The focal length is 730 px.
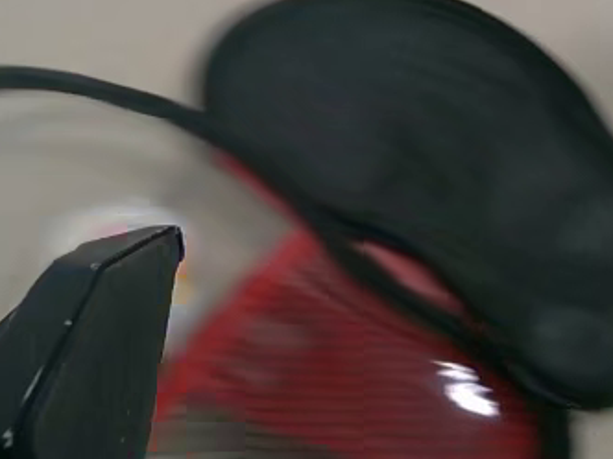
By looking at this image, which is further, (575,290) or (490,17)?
(490,17)

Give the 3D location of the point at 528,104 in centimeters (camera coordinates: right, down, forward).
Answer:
(10.3, -5.8, 32.5)

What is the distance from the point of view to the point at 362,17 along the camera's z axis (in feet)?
1.232

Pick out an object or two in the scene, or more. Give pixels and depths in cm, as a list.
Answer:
- open case [455, 205]: 28.0 cm

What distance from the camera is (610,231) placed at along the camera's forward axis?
26.8 centimetres

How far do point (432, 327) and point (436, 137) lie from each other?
114 mm

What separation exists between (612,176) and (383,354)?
0.139m

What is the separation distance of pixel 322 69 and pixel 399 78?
3.8 centimetres

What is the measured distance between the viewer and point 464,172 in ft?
0.965

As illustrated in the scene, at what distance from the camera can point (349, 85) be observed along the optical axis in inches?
13.30

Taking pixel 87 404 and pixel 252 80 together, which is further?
pixel 252 80

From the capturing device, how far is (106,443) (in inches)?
3.01

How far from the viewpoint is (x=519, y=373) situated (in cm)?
21.8

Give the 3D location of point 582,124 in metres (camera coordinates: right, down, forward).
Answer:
(0.124, -0.047, 0.313)

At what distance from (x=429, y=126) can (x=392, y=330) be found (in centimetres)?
12.5

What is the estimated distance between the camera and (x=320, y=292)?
226 millimetres

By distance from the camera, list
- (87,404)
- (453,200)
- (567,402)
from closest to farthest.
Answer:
(87,404)
(567,402)
(453,200)

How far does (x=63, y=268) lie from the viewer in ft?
0.265
